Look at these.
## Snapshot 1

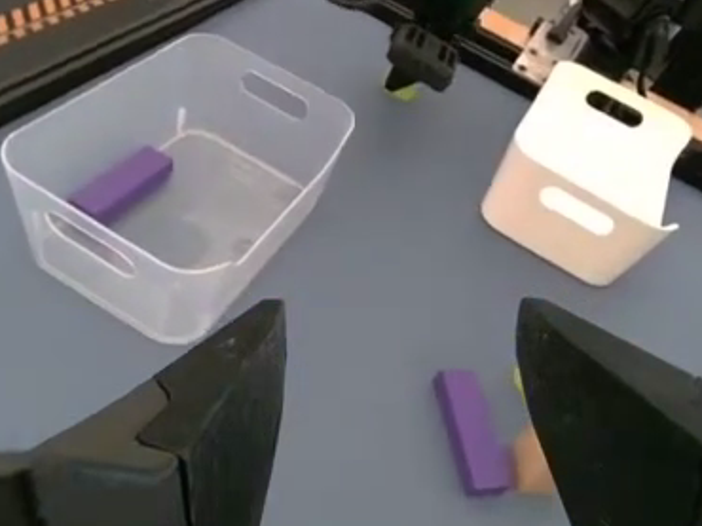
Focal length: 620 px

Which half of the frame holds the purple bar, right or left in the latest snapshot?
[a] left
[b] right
b
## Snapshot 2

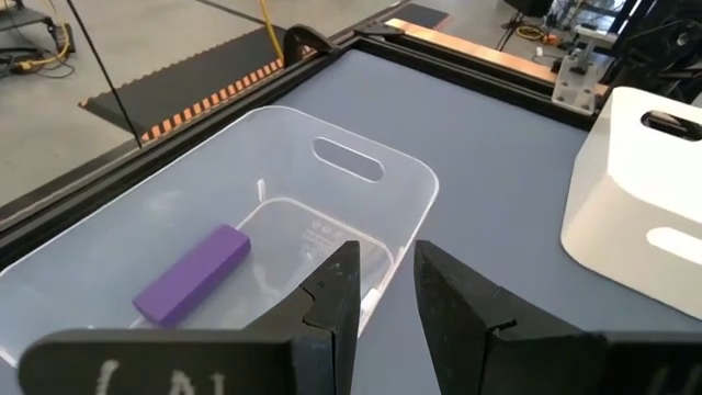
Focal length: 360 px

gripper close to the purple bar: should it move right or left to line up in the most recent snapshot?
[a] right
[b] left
b
